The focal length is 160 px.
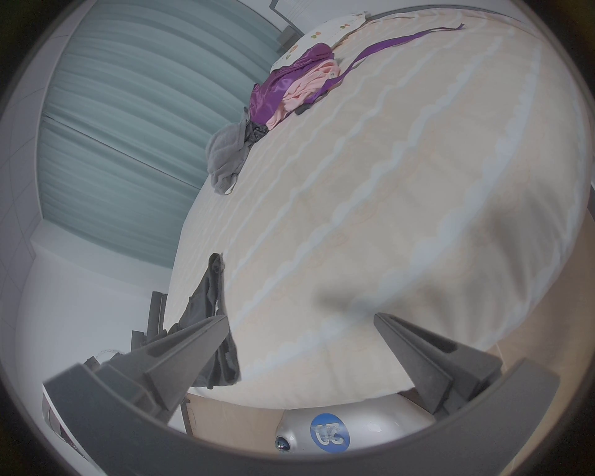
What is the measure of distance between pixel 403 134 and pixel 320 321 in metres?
0.187

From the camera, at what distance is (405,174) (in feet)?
0.362

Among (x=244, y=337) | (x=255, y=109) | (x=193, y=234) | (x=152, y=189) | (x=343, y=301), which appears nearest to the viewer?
(x=343, y=301)

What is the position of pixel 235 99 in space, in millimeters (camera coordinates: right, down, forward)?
(-540, -1210, 1067)

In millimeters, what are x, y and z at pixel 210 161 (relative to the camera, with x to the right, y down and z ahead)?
(-268, -239, 433)

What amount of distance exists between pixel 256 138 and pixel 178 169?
144.0cm

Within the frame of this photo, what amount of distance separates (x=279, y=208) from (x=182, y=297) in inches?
23.14

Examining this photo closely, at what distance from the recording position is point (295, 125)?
0.959ft

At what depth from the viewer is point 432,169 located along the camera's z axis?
94mm

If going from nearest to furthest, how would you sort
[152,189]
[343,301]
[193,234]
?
[343,301] < [193,234] < [152,189]

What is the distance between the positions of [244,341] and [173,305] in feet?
2.454

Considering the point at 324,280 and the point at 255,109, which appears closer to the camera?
the point at 324,280

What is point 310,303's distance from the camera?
137 millimetres

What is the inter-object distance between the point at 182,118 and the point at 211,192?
3.533ft

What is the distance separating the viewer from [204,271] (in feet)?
1.281

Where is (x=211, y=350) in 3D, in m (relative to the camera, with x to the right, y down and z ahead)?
(-0.046, 0.060, 0.070)

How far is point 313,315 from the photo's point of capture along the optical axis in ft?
0.428

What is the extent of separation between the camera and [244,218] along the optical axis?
299 mm

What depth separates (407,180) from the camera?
10.8 centimetres

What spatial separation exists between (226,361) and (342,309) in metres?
0.197

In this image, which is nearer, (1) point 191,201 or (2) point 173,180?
(2) point 173,180

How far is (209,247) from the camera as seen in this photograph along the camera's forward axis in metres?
0.419

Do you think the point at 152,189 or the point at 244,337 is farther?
the point at 152,189
